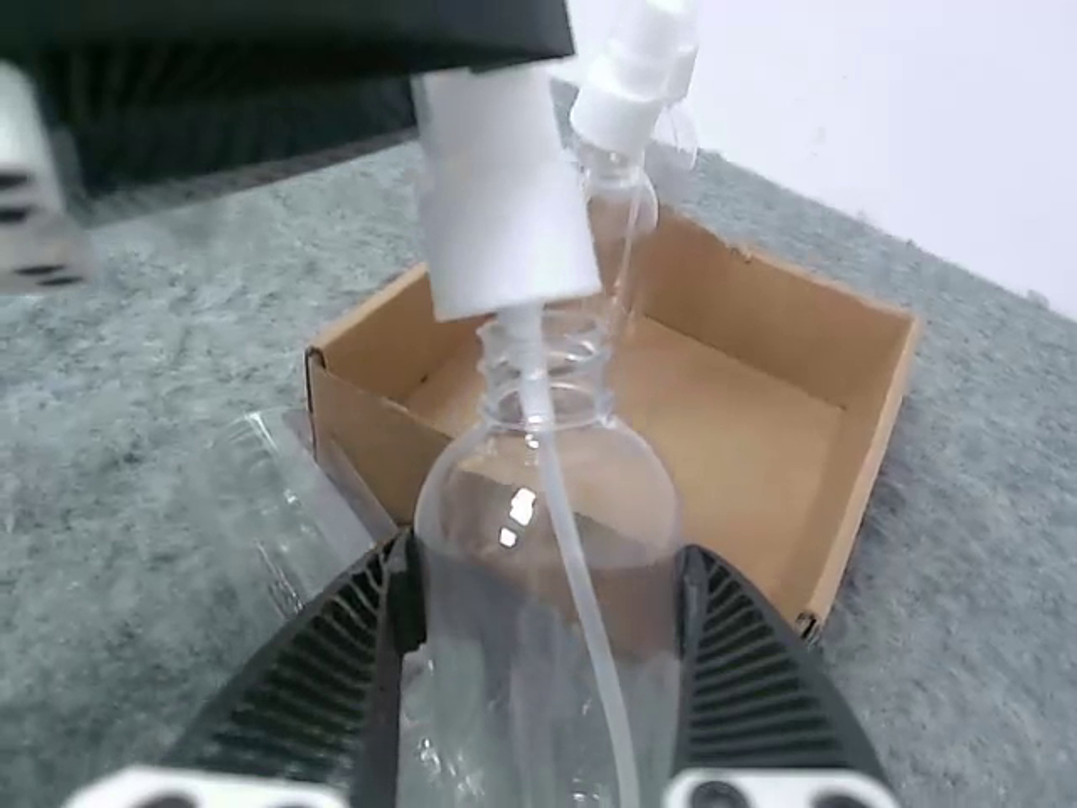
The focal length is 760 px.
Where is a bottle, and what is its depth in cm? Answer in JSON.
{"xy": [517, 699], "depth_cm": 12.0}
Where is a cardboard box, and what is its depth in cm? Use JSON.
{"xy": [761, 374], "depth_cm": 33.0}
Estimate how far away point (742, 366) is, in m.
0.333
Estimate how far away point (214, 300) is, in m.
0.307
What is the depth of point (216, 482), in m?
0.240
